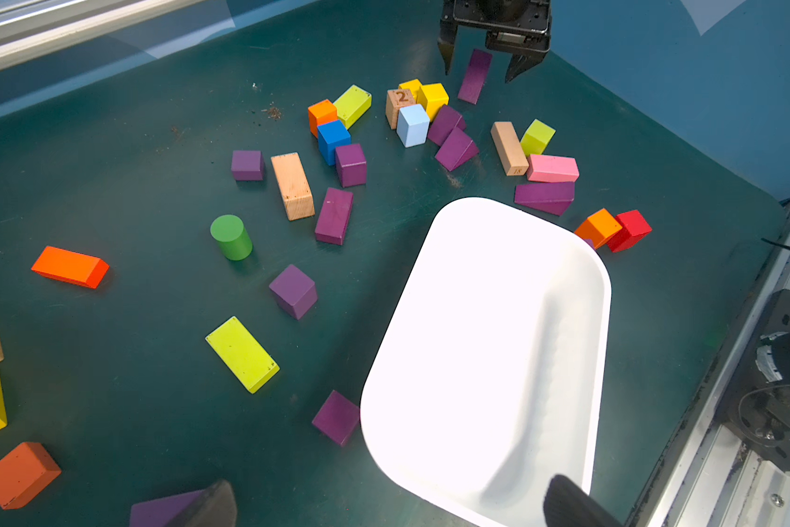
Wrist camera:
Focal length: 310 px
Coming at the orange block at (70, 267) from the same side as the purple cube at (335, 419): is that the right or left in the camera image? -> right
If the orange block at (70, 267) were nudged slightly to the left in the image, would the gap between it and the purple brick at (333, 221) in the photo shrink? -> no
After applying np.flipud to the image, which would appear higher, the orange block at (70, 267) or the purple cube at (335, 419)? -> the purple cube
